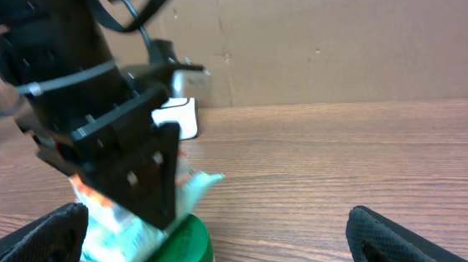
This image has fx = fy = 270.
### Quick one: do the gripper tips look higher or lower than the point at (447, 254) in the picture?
higher

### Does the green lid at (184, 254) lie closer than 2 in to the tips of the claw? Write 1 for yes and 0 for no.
0

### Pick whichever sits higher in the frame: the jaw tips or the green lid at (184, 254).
the jaw tips

